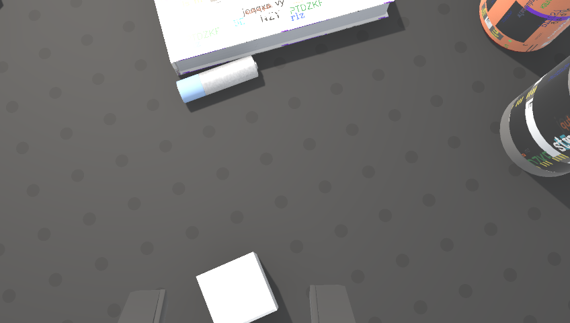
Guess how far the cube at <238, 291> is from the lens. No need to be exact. around 29cm
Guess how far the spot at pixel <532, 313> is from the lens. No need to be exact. around 32cm
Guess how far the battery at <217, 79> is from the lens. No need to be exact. around 34cm
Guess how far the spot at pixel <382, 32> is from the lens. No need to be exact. around 35cm
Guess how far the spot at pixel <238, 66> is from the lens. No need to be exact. around 34cm
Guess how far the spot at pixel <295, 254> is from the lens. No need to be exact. around 33cm
